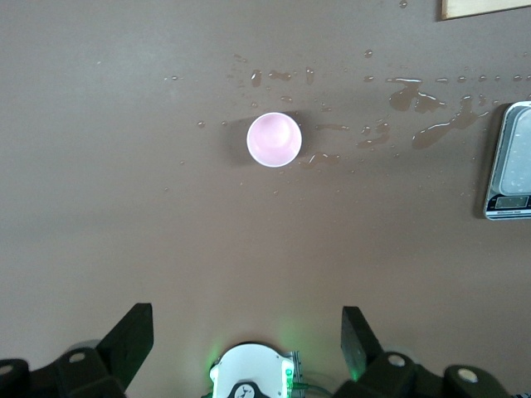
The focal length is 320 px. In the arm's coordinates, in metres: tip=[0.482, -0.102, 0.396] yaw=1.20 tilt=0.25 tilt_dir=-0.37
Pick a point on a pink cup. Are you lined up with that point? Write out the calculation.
Pink cup: pixel (274, 136)
Going straight down, the gripper lands at: (261, 159)
Gap right in the picture: about 0.022 m
Gap up in the picture: about 0.044 m
Picture right, in the arm's axes = (cos(yaw), sin(yaw)) = (cos(1.20), sin(1.20)) = (0.362, 0.932)
Picture up, in the arm's axes = (-sin(yaw), cos(yaw)) = (-0.932, 0.362)
Move = gap right * picture right + gap up * picture up = 0.022 * (0.362, 0.932) + 0.044 * (-0.932, 0.362) = (-0.033, 0.036) m
New position = tip + move = (0.482, -0.102) + (-0.033, 0.036) = (0.449, -0.066) m
Length of the move = sqrt((-0.033)^2 + 0.036^2) = 0.049 m
Lined up (within 0.02 m)? 0.049 >= 0.02, so no
